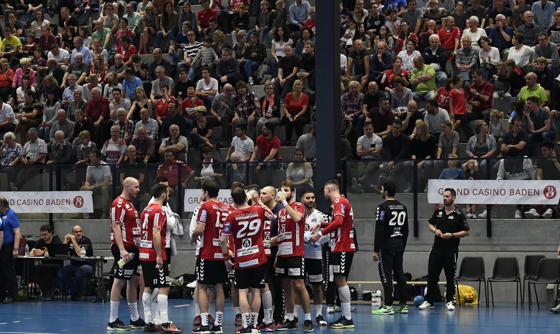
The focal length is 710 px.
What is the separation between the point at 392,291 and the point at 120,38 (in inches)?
533

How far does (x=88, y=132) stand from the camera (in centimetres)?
1894

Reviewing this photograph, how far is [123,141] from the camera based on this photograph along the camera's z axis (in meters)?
18.7

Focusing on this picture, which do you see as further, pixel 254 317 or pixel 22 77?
pixel 22 77

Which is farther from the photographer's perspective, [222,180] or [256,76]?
[256,76]

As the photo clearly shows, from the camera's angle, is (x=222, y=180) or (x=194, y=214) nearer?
(x=194, y=214)

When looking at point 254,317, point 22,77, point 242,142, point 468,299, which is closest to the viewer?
point 254,317

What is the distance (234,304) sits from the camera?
11.4 metres

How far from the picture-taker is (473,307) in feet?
45.5

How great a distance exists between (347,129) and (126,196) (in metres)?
7.60

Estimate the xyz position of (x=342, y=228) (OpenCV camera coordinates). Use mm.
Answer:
(1006, 983, 11367)

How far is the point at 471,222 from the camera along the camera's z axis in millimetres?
15156

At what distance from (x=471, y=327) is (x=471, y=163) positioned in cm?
475

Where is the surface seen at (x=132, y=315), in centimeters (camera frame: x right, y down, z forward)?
(-236, 236, 1129)

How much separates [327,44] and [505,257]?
5.58 metres

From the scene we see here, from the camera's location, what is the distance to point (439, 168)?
15.2 m

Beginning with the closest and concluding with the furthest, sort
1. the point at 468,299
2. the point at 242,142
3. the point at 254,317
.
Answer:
1. the point at 254,317
2. the point at 468,299
3. the point at 242,142

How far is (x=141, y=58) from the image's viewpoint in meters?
22.8

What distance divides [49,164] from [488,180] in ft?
35.2

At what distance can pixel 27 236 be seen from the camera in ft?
57.7

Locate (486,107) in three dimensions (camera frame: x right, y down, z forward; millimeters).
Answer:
(5086, -1463, 17484)

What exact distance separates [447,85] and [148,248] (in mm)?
9707

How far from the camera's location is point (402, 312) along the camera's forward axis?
42.7 ft
